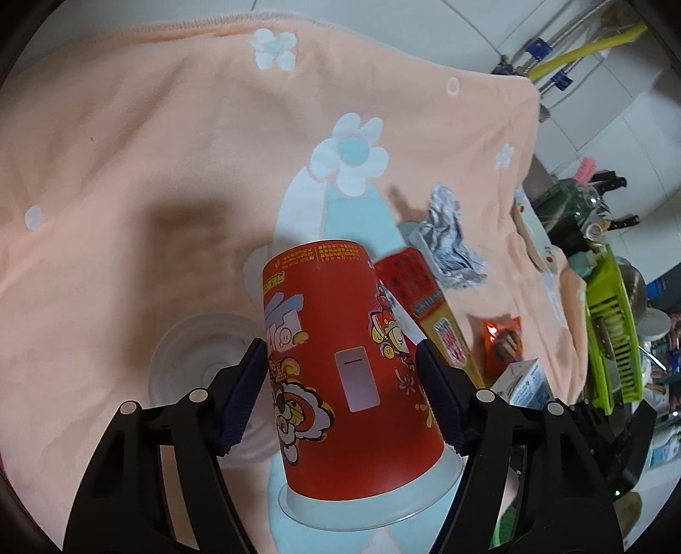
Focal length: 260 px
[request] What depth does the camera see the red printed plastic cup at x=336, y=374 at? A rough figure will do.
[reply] approximately 9 cm
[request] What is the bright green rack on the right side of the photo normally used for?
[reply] Holding or draining dishes
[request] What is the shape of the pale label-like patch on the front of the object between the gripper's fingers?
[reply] A rectangle with rounded corners
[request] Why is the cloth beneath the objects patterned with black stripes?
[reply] The cloth is not patterned with black stripes; it is peach-coloured with pale blue and white designs, including flowers.
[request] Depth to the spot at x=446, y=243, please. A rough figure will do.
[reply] approximately 24 cm
